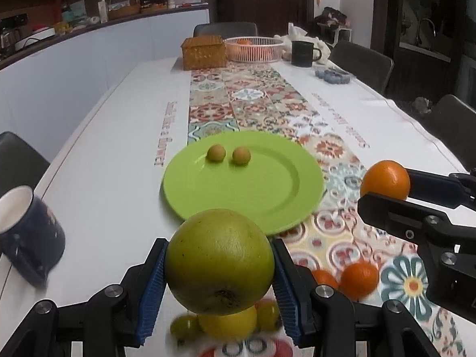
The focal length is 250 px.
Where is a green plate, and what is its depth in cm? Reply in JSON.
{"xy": [261, 198], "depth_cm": 32.1}
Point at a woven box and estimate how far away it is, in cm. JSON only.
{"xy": [202, 52], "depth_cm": 80.4}
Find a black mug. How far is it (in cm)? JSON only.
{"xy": [304, 54], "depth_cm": 80.0}
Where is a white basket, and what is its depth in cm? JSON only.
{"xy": [253, 50], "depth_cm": 84.6}
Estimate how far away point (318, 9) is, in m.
1.759
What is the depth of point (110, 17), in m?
1.550
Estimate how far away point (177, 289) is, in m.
0.093
